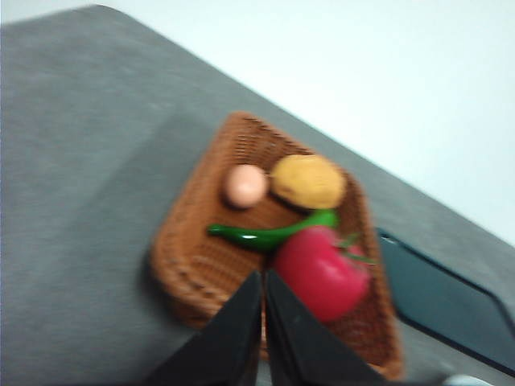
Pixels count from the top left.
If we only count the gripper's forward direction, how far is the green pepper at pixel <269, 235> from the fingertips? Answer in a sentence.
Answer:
Ignoring sideways offset, the green pepper at pixel <269, 235> is ahead of the fingertips along the gripper's pointing direction by 19.9 cm.
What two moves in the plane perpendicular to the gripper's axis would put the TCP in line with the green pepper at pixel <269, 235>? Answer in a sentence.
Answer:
The alignment correction needed for the green pepper at pixel <269, 235> in gripper coordinates is 0.5 cm right and 8.4 cm down.
